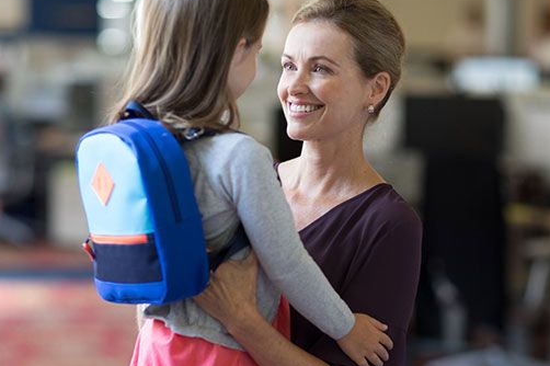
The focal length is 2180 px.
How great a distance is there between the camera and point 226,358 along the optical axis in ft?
9.26

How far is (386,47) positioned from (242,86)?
26 cm

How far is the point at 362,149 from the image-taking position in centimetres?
310

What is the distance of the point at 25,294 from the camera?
14278 millimetres

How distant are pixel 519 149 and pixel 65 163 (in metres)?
7.05

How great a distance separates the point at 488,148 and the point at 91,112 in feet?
26.5

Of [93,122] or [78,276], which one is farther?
[93,122]

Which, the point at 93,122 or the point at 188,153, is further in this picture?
the point at 93,122

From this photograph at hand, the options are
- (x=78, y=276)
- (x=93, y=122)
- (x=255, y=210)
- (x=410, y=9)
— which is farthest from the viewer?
(x=410, y=9)

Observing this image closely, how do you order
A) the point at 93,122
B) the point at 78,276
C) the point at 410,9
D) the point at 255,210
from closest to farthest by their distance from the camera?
the point at 255,210 < the point at 78,276 < the point at 93,122 < the point at 410,9

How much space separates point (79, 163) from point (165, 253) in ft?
0.89

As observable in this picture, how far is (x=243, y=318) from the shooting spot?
278 cm

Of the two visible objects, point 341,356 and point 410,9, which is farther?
point 410,9

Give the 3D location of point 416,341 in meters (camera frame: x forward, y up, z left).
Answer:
(11.44, -0.83, -0.75)

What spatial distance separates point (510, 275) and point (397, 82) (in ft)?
27.8

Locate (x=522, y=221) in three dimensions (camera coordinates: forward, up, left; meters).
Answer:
(10.72, -0.19, -1.22)

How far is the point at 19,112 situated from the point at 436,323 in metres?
9.26

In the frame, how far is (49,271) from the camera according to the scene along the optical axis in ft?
52.2

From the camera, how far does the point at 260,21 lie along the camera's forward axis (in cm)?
284

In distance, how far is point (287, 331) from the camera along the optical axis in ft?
9.77

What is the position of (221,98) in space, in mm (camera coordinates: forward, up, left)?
(2788, 109, 68)

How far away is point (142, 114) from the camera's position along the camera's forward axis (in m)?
2.81

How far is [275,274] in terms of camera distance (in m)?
2.76
